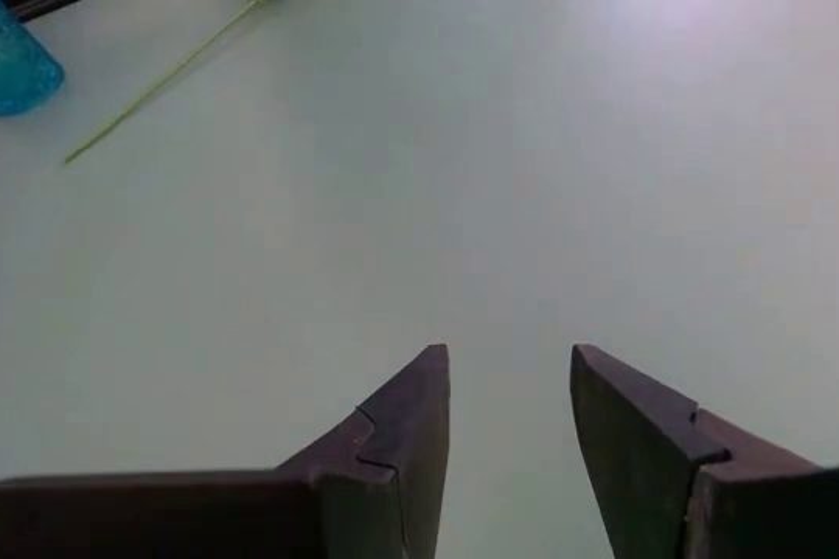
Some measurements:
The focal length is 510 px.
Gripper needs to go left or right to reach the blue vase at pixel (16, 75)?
Left
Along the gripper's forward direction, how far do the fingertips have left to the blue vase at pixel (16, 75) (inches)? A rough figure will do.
11 in
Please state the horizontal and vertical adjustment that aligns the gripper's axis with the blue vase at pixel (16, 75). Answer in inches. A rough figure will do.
Left: 13 in and up: 3 in
